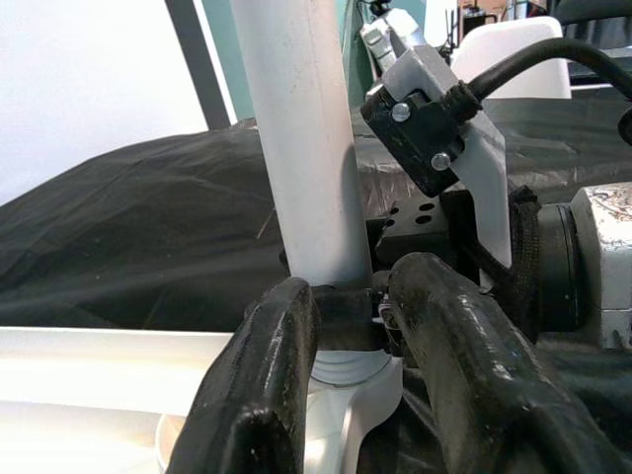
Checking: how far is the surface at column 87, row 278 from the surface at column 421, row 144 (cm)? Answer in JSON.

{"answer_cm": 32.9}

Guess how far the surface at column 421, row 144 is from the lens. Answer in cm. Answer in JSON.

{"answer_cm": 12.6}

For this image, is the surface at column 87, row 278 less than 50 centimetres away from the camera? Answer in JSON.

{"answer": true}

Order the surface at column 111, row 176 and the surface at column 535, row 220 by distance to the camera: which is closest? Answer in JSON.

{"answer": "surface at column 535, row 220"}

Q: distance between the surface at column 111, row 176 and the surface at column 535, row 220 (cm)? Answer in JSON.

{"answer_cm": 58.4}

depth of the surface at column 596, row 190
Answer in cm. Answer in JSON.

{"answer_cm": 13.5}

